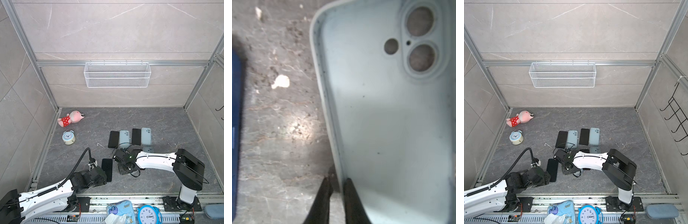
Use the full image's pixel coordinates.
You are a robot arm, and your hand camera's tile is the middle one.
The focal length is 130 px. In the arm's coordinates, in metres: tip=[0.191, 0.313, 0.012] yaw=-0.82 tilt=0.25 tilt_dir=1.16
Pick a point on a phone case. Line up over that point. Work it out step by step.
Phone case: at (398, 116)
Going straight down, the gripper lands at: (336, 180)
Offset right in the image ≈ 0.039 m
Offset up in the image ≈ 0.051 m
Image right, in the arm's axes = (cos(yaw), sin(yaw)) = (cos(-0.82), sin(-0.82)) = (0.682, -0.731)
Image up, in the arm's axes = (-sin(yaw), cos(yaw)) = (0.731, 0.682)
Move = offset right × image right + offset up × image up = 0.039 × (0.682, -0.731) + 0.051 × (0.731, 0.682) = (0.064, 0.006) m
New position = tip + move = (0.191, 0.313) + (0.064, 0.006) = (0.255, 0.319) m
Length of the move = √(0.064² + 0.006²) = 0.064 m
Already lined up (within 0.02 m)? 0.064 ≥ 0.02, so no
